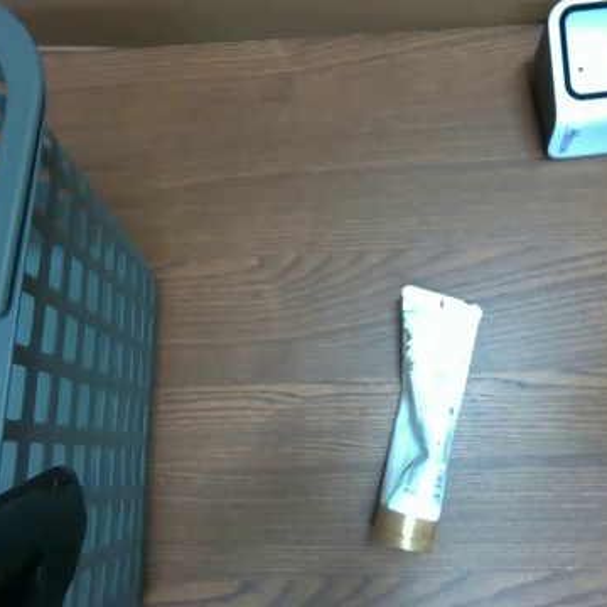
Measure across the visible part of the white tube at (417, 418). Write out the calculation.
Physical size: about 20.7 cm
Edge pixels: (392, 545), (443, 295)
Size in pixels = sqrt((443 - 392)^2 + (545 - 295)^2) = 255 px
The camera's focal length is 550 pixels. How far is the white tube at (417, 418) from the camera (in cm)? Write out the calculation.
Distance from the camera = focal length * physical size / size in pixels = 550 * 20.7 / 255 = 44.6 cm
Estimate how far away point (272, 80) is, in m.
0.580
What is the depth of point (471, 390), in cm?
48.5
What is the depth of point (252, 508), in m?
0.467
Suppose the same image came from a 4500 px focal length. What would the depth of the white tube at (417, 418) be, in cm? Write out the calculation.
Distance from the camera = focal length * physical size / size in pixels = 4500 * 20.7 / 255 = 365.3 cm
